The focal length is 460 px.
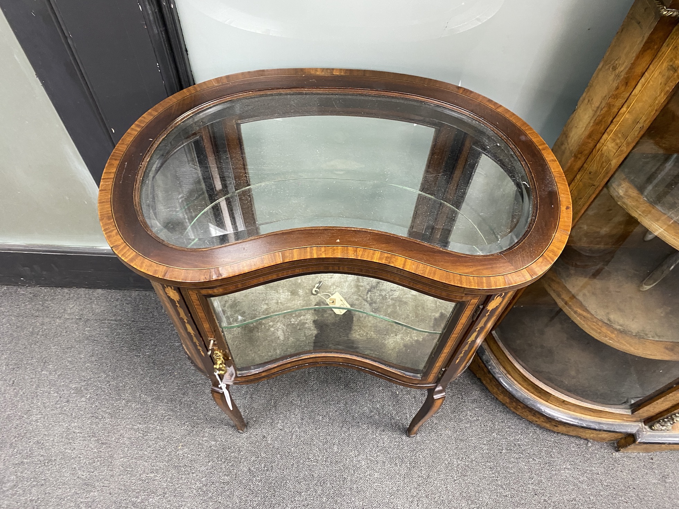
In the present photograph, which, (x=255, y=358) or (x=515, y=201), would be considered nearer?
(x=515, y=201)

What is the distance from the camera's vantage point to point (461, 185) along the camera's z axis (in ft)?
2.31

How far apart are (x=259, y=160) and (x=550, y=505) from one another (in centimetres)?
85

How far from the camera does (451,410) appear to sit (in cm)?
100

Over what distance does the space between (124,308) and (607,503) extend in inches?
45.0

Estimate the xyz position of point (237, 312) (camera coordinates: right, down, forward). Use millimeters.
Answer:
(-143, 81, 642)

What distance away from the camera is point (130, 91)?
0.76 metres

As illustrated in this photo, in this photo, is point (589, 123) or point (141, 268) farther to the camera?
point (589, 123)

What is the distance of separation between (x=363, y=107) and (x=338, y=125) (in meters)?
0.05

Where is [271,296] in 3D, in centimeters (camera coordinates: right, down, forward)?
(-10, 6, 64)

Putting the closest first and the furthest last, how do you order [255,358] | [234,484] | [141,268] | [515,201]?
[141,268] → [515,201] → [255,358] → [234,484]

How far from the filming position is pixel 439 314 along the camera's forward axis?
625mm

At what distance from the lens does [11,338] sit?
106cm

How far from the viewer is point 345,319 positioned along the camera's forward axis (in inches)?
27.9

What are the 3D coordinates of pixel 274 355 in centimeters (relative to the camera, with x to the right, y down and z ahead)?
(-11, 16, 75)

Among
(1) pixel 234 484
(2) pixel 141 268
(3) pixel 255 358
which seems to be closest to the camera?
(2) pixel 141 268

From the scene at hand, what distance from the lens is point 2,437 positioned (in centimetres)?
92

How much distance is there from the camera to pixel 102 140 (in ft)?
2.81

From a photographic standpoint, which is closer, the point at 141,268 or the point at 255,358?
the point at 141,268

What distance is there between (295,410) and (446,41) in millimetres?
771

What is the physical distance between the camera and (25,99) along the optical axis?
0.82m

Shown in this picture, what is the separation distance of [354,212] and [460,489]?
0.61 metres

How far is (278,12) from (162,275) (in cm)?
47
